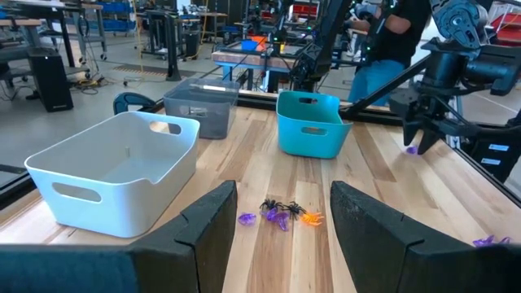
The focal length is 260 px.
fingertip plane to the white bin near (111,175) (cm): 27.0
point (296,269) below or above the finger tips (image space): below
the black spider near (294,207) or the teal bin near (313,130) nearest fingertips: black spider
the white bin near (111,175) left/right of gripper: left
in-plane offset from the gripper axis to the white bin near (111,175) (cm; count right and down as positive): [-24.6, 12.1]
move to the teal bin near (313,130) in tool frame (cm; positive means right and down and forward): [8.8, 8.5, 39.6]
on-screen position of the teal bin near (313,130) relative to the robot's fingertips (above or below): above
